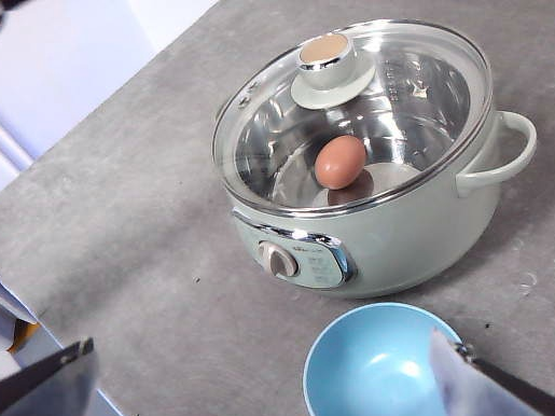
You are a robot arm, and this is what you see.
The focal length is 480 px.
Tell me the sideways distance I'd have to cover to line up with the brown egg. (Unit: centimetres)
right by 6.8 cm

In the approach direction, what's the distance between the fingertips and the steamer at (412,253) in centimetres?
roughly 24.1 cm

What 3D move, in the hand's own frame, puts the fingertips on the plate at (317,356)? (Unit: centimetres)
right by 3.8 cm / down by 14.0 cm / forward by 21.4 cm

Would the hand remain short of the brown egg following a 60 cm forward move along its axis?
no

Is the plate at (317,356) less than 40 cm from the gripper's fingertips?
yes

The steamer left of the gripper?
no

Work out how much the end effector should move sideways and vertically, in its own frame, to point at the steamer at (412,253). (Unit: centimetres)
right by 11.3 cm / down by 6.3 cm

